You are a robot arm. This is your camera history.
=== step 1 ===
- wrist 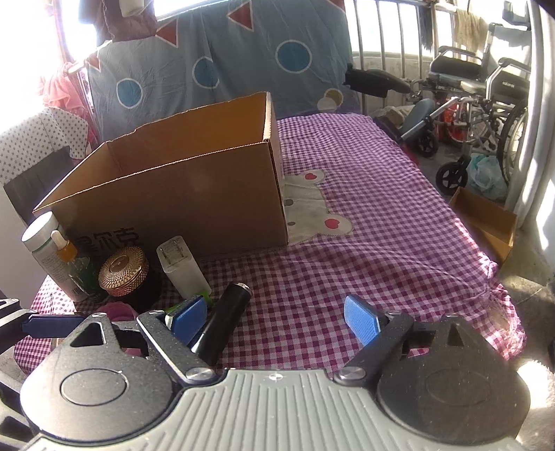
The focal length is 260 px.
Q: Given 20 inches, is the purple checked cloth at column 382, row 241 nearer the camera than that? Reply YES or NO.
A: YES
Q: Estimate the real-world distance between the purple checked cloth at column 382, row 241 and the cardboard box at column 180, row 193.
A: 7.6 inches
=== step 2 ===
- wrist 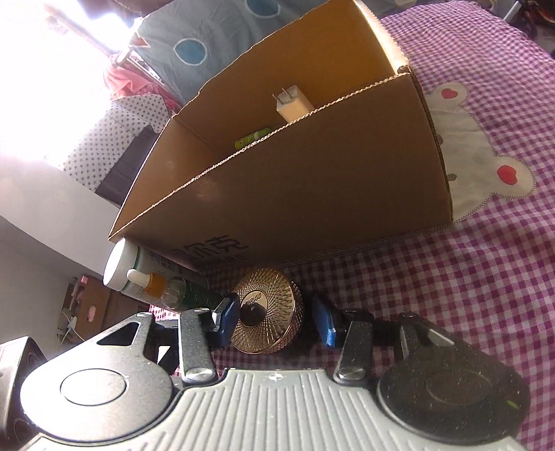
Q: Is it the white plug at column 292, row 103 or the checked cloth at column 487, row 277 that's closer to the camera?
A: The checked cloth
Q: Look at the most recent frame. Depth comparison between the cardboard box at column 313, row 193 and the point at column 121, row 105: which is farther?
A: The point at column 121, row 105
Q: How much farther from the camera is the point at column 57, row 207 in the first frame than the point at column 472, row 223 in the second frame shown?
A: 3.3 inches
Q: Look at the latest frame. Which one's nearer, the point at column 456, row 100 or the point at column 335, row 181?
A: The point at column 335, row 181
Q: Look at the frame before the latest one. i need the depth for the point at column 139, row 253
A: 8.7 inches
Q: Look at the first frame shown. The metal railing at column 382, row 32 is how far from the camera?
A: 48.8 inches
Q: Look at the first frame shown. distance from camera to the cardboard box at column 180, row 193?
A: 8.3 inches
